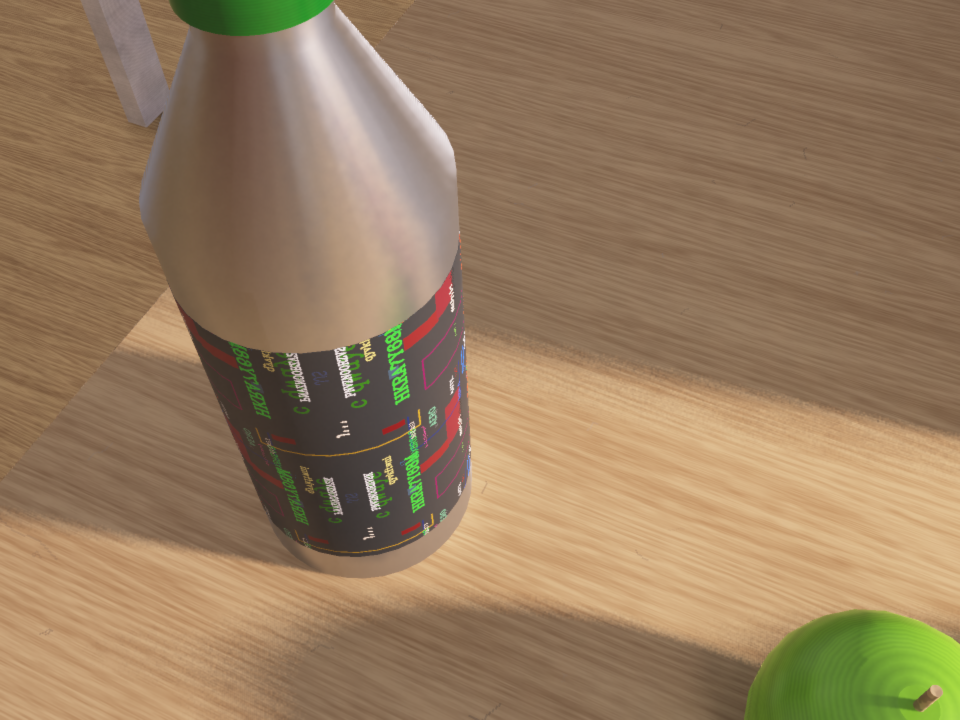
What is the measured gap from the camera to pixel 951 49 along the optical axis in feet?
1.423

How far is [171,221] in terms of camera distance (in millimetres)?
181

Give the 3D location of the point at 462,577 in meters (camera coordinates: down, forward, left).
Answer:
(0.065, 0.282, 0.005)

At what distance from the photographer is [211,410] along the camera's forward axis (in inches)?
12.62

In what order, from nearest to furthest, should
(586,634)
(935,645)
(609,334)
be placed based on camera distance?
1. (935,645)
2. (586,634)
3. (609,334)

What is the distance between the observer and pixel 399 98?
18.4 cm

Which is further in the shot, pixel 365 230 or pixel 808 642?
pixel 808 642

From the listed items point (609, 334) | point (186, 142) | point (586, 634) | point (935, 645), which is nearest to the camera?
point (186, 142)

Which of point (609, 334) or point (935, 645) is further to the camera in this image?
point (609, 334)

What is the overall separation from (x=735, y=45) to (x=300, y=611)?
1.058 ft

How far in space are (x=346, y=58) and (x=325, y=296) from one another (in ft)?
0.144

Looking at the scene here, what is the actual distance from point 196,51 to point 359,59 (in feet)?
0.094

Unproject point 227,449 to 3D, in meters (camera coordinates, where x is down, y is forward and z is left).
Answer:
(0.030, 0.311, 0.083)

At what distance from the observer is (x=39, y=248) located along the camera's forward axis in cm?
134.3

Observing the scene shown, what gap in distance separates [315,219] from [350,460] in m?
0.074

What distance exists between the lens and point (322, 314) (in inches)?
7.29

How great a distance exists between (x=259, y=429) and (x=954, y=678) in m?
0.166

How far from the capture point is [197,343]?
0.690ft

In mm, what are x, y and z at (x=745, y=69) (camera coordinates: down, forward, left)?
(-132, 428, -120)

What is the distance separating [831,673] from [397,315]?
0.126 m

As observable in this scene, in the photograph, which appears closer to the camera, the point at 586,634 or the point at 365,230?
the point at 365,230

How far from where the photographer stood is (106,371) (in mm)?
331

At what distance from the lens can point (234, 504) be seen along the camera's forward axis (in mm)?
299
